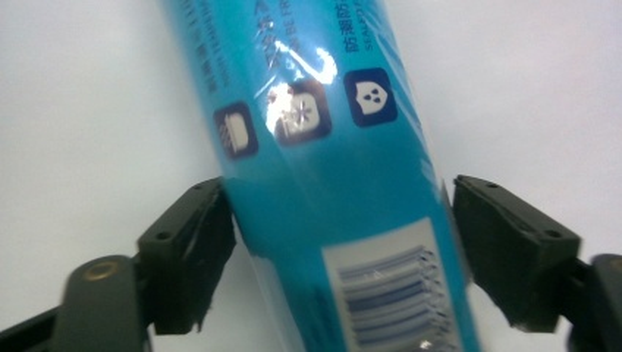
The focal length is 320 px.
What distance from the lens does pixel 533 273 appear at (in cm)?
6.8

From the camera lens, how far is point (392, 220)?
0.07m

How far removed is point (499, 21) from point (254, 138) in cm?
12.2

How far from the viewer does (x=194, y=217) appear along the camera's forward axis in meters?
0.07

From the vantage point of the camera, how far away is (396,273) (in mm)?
65

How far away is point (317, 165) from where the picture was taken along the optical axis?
0.211 feet

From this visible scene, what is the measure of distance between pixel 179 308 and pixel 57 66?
3.71 inches

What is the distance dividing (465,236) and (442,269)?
0.091 feet

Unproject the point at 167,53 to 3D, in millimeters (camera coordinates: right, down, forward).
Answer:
(-50, -43, 111)

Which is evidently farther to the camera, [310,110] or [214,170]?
[214,170]

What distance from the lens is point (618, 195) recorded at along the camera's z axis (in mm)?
145

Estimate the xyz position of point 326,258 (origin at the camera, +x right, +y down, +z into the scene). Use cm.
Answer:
(0.3, 1.7, 6.6)

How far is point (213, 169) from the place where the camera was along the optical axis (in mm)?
117

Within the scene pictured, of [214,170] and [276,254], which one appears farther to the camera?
[214,170]

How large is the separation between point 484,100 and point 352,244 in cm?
10.3

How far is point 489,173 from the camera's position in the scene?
13.5 centimetres

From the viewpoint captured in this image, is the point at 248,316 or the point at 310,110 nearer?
the point at 310,110

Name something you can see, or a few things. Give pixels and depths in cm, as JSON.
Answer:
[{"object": "barcode", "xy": [389, 286], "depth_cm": 6.4}]
